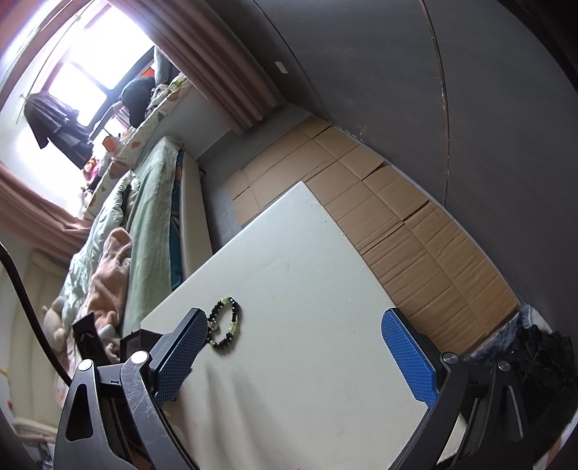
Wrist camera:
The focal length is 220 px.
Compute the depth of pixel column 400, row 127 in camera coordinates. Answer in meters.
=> Measured from the camera, pixel column 400, row 127 is 0.529 m away.
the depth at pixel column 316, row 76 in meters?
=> Pixel column 316, row 76 lies at roughly 0.720 m from the camera.
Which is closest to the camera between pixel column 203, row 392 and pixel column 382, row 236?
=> Of pixel column 203, row 392 and pixel column 382, row 236, the camera is closer to pixel column 203, row 392.
